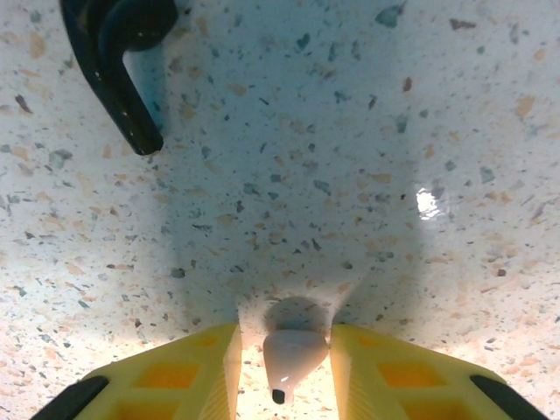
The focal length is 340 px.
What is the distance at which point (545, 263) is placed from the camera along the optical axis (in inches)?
3.00

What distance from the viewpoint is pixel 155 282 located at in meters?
0.09

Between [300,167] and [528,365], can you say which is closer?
[300,167]

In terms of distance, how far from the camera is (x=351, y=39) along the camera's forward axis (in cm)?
5.9

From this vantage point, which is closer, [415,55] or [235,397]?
[415,55]

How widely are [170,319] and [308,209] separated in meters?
0.05

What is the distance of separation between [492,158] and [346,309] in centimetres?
4.7

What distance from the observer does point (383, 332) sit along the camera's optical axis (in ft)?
0.29

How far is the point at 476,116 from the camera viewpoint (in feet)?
0.21

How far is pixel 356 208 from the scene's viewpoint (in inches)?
2.88

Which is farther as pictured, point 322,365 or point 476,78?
point 322,365

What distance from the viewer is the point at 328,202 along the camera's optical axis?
73 mm

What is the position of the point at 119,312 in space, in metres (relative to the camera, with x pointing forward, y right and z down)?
(0.093, -0.044, 0.027)

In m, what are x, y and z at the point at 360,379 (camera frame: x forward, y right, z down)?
(0.064, 0.015, 0.031)

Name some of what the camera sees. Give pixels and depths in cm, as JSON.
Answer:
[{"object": "black earbud", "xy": [118, 87], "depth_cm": 5.6}, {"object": "pale pink earbud", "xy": [295, 351], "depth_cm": 8.4}]

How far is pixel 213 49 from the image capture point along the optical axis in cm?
6.1

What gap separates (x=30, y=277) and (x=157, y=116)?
6.0cm
